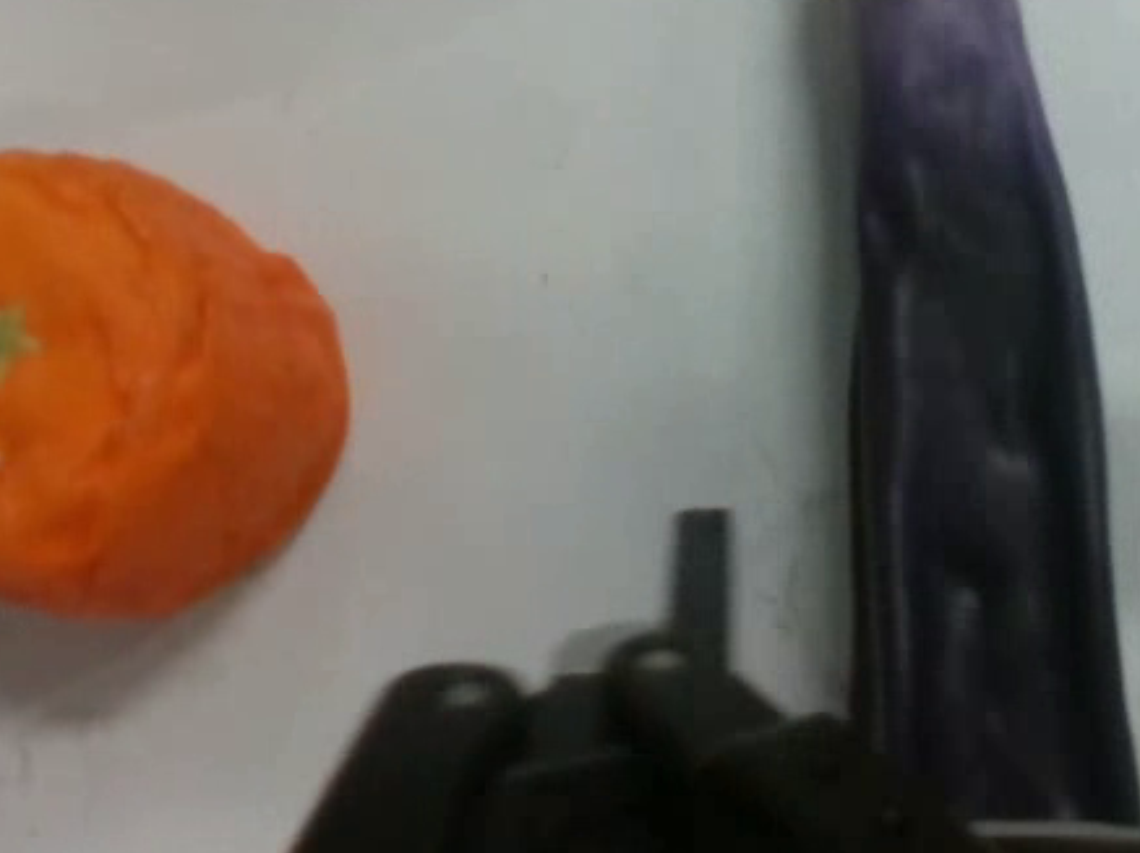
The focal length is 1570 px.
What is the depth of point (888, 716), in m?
0.202
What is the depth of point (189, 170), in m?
0.243
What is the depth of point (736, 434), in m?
0.235
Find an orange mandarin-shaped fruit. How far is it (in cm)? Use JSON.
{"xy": [110, 387], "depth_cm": 19.0}
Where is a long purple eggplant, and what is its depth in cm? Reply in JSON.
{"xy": [958, 319], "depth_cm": 21.2}
